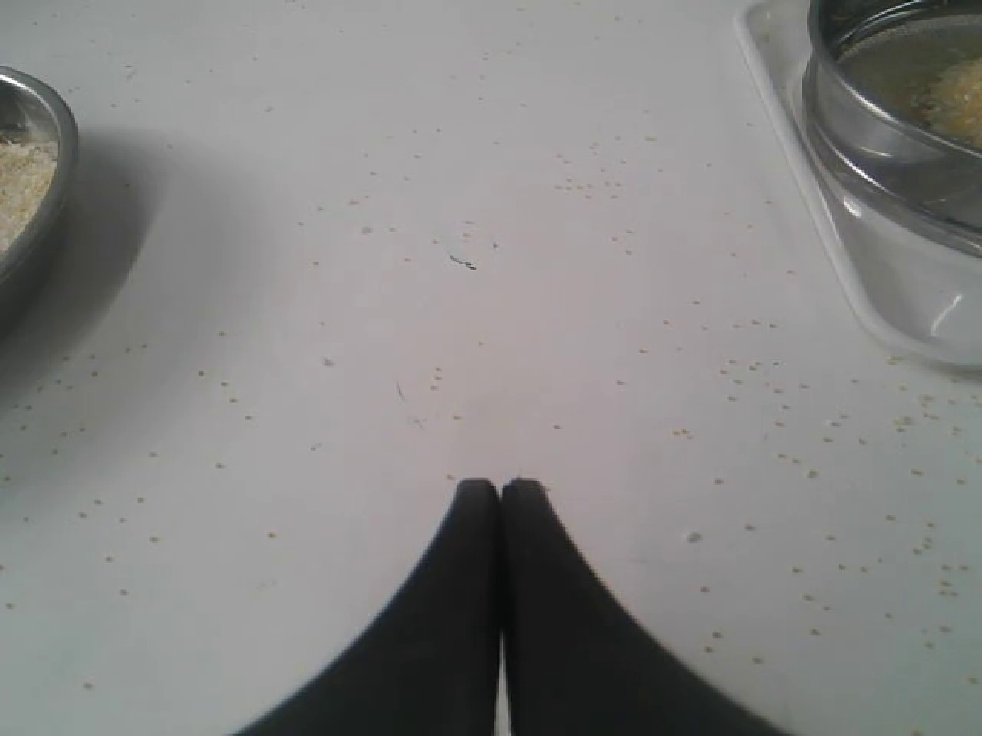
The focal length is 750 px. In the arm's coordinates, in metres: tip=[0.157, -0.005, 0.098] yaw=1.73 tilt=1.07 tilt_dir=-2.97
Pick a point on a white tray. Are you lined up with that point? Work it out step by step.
White tray: at (912, 290)
Going straight down, the gripper lands at: (504, 727)
Gap right in the picture ≈ 0.161 m
Gap up in the picture ≈ 0.153 m
Picture right, in the arm's axes = (cos(yaw), sin(yaw)) = (cos(1.73), sin(1.73)) = (-0.159, 0.987)
Picture up, in the arm's axes = (-sin(yaw), cos(yaw)) = (-0.987, -0.159)
Move = gap right * picture right + gap up * picture up = 0.161 * (-0.159, 0.987) + 0.153 * (-0.987, -0.159) = (-0.177, 0.135) m
Goal = tip + move = (0.157, -0.005) + (-0.177, 0.135) = (-0.020, 0.130) m
Distance to move = sqrt((-0.177)^2 + 0.135^2) = 0.223 m
Lined up (within 0.02 m)? 0.223 >= 0.02, so no
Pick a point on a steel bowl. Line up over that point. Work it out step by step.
Steel bowl: at (36, 114)
Going straight down, the gripper lands at: (504, 727)
Gap right in the picture ≈ -0.220 m
Gap up in the picture ≈ 0.263 m
Picture right, in the arm's axes = (cos(yaw), sin(yaw)) = (cos(1.73), sin(1.73)) = (-0.159, 0.987)
Picture up, in the arm's axes = (-sin(yaw), cos(yaw)) = (-0.987, -0.159)
Move = gap right * picture right + gap up * picture up = -0.220 * (-0.159, 0.987) + 0.263 * (-0.987, -0.159) = (-0.225, -0.259) m
Goal = tip + move = (0.157, -0.005) + (-0.225, -0.259) = (-0.068, -0.264) m
Distance to move = sqrt((-0.225)^2 + (-0.259)^2) = 0.343 m
Lined up before the move (within 0.02 m)? 0.343 >= 0.02, so no
